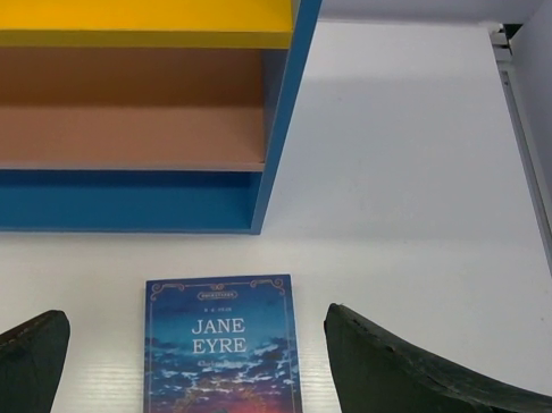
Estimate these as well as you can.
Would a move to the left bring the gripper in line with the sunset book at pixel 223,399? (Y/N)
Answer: N.
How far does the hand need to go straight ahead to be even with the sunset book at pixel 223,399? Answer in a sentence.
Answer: The sunset book at pixel 223,399 lies ahead of the gripper tips, along the gripper axis, by 82 millimetres.
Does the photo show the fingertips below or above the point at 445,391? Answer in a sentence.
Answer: In the photo, the fingertips are above the point at 445,391.
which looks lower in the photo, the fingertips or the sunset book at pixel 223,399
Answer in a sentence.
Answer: The sunset book at pixel 223,399 is lower in the photo.
